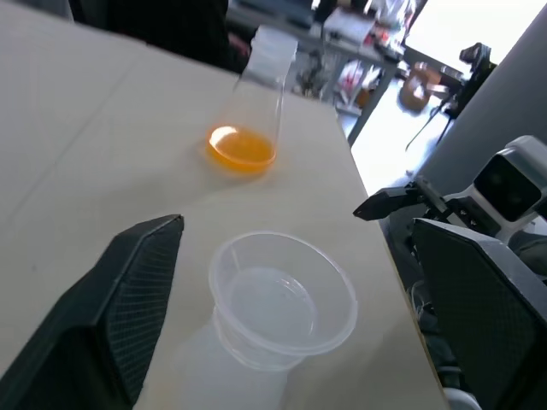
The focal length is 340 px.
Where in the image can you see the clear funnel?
[283, 295]

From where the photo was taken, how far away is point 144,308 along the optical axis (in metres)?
0.071

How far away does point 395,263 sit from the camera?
1.372ft

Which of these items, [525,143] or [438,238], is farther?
[525,143]

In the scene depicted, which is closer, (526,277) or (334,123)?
(526,277)

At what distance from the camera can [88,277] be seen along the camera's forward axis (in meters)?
0.063

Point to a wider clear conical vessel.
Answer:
[260, 94]

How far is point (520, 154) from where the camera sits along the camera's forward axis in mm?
250

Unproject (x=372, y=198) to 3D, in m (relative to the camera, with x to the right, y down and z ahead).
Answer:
(0.083, -0.006, 0.282)

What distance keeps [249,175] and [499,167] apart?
0.932 ft

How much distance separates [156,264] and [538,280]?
80mm

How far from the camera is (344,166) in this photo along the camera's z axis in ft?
1.832

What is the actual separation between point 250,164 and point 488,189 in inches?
10.85

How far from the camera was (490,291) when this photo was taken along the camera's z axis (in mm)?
67

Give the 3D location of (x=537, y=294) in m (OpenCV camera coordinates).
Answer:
(0.049, 0.016, 0.061)

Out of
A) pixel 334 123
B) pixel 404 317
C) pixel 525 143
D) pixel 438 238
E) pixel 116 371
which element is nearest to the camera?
pixel 116 371

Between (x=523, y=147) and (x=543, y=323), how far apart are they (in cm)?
25.2

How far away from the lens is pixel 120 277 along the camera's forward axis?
0.204 ft

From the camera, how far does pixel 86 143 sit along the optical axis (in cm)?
41.0
